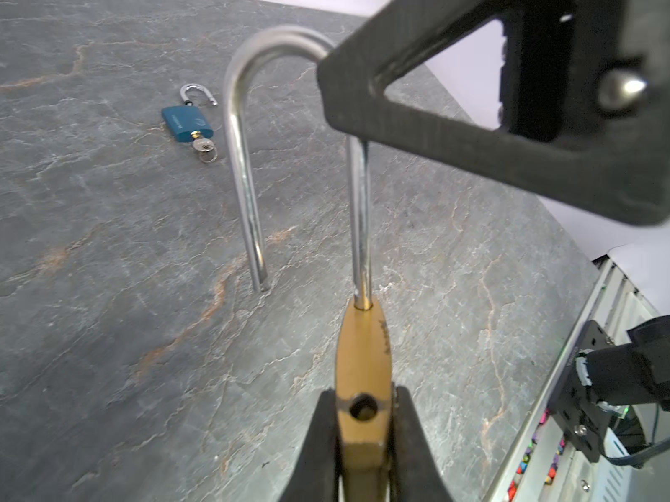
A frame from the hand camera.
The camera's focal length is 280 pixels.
Prompt: depth of the spot at (345, 263)
(Unit: centimeters) Tell me briefly.
Response: 31.0 centimeters from the camera.

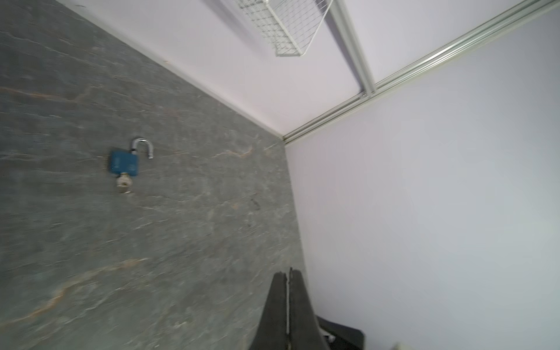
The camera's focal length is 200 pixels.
Prompt: depth of the spot at (115, 234)
(Unit: centimeters) Tell me briefly.
Response: 30.0 centimeters from the camera.

